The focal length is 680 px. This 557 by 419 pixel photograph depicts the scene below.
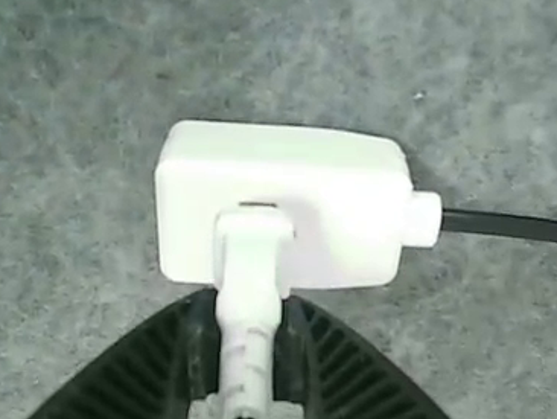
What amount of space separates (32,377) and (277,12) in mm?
116

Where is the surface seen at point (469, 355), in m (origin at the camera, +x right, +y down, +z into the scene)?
(0.048, 0.037, 0.172)

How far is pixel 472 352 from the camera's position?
0.562 ft

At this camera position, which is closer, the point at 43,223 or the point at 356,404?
the point at 356,404

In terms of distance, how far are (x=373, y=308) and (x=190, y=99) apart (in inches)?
2.63

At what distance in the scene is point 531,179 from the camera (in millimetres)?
148

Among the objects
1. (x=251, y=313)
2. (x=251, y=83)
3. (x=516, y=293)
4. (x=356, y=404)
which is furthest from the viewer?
(x=516, y=293)

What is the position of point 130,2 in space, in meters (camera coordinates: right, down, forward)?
(-0.029, -0.041, 0.136)

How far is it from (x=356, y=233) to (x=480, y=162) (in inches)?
1.39

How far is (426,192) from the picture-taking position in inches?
5.37

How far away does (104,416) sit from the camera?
9.6 cm

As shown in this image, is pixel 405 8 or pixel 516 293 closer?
pixel 405 8

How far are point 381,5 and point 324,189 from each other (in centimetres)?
3.8

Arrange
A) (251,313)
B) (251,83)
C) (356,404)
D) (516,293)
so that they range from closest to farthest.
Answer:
(356,404)
(251,313)
(251,83)
(516,293)

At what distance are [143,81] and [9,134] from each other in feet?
0.107

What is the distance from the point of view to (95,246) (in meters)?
0.163

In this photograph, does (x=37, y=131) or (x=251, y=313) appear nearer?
(x=251, y=313)

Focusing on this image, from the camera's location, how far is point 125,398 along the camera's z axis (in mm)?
101

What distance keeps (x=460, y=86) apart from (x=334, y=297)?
5.9 cm

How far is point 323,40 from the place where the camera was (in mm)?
137

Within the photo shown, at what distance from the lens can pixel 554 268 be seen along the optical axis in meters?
0.159

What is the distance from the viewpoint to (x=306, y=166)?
0.417 feet

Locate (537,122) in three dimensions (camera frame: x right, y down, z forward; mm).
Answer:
(54, -18, 142)
